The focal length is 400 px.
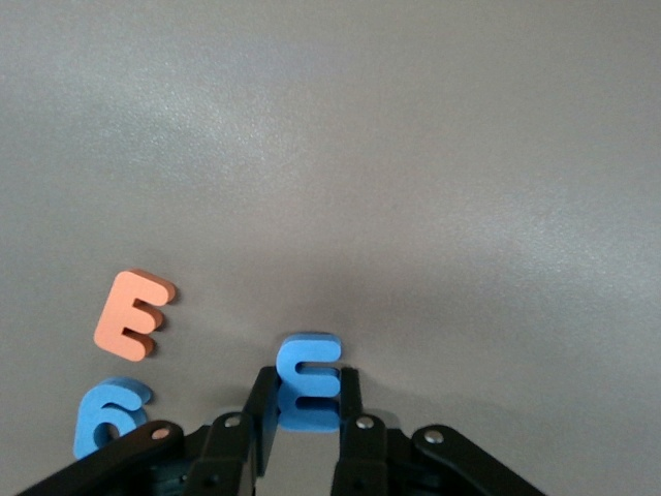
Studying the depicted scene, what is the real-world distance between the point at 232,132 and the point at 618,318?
16.8 cm

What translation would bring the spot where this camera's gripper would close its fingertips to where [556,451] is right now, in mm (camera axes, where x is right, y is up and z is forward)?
(103, -20, 1)

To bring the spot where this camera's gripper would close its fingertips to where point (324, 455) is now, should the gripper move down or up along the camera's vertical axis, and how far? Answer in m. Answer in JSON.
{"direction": "down", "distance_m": 0.021}

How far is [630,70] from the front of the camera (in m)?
0.15

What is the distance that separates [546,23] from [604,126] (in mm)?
44

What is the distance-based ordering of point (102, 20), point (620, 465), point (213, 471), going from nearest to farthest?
point (213, 471), point (102, 20), point (620, 465)

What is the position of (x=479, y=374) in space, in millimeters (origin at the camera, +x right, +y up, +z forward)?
(59, -49, 161)

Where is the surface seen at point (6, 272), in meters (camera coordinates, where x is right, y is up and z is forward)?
(-0.126, -0.008, 0.153)

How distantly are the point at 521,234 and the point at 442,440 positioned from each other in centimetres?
8.7

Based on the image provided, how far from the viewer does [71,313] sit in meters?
0.15

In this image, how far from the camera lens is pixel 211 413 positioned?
0.16 metres

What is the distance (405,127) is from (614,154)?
0.267 ft

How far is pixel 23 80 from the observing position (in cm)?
14.6

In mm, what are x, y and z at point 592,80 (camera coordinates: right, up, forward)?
(97, 65, 150)

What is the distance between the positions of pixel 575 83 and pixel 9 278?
0.751ft

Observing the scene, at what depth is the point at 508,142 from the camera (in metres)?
0.15

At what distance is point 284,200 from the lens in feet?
0.50

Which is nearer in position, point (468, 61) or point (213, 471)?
point (213, 471)

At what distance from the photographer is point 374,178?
5.98 inches

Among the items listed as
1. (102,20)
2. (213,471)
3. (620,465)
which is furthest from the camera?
(620,465)

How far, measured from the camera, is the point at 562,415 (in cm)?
16.3

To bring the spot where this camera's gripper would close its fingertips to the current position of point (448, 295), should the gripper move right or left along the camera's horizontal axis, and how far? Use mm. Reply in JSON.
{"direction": "right", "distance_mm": 55}

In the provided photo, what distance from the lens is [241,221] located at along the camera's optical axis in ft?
0.50

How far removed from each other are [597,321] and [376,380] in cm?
9.2

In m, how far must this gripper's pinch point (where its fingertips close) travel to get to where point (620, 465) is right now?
0.13

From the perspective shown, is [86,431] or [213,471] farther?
[86,431]
